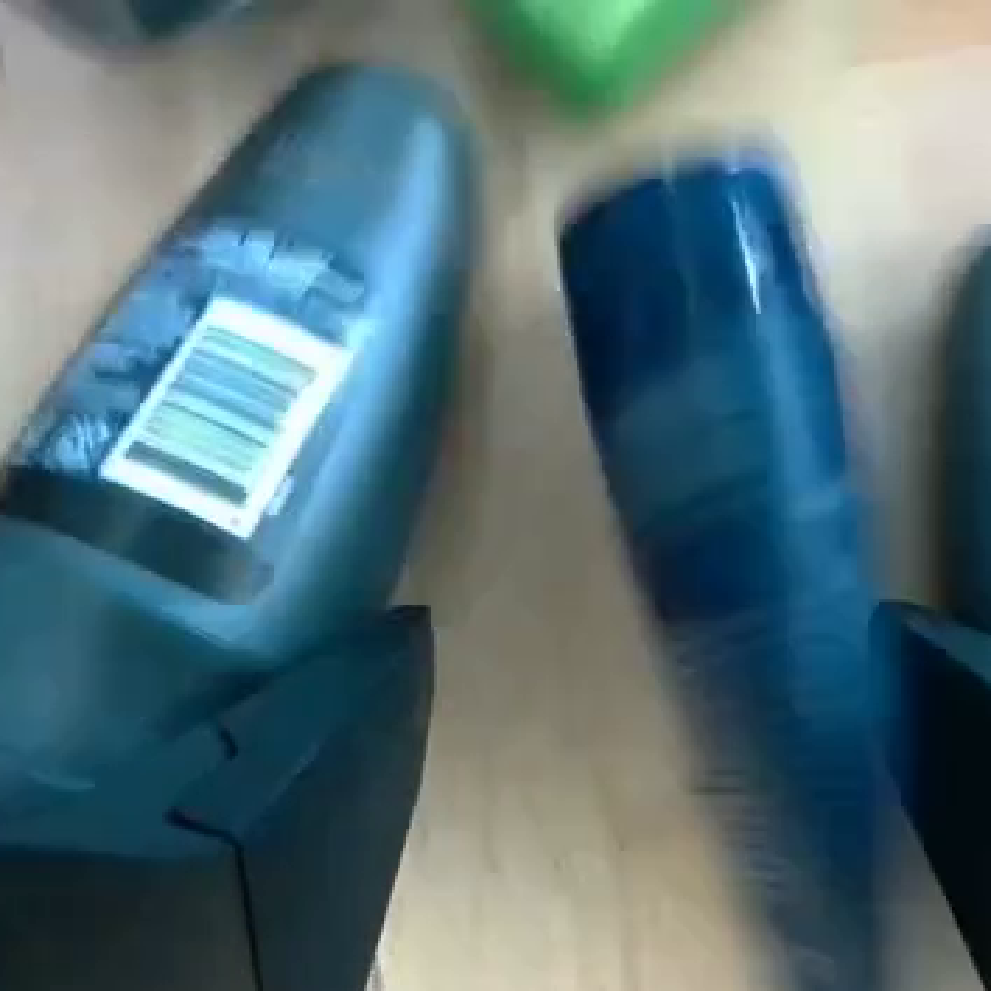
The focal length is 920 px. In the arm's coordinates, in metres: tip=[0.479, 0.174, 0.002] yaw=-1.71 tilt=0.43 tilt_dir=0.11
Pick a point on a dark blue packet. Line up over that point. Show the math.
Dark blue packet: pixel (715, 480)
Spot straight below the gripper: (672, 653)
Error right in the image ~ 0.004 m
Error up in the image ~ 0.020 m
Image right, in the arm's axes = (cos(yaw), sin(yaw)) = (cos(-1.71), sin(-1.71)) = (-0.139, -0.990)
Image up, in the arm's axes = (-sin(yaw), cos(yaw)) = (0.990, -0.139)
Move = error right * image right + error up * image up = 0.004 * (-0.139, -0.990) + 0.020 * (0.990, -0.139) = (0.019, -0.007) m
Goal = tip + move = (0.479, 0.174) + (0.019, -0.007) = (0.498, 0.167) m
Length of the move = sqrt(0.019**2 + (-0.007)**2) = 0.02025 m
Lined up before moving (within 0.02 m)? 0.02025 >= 0.02, so no
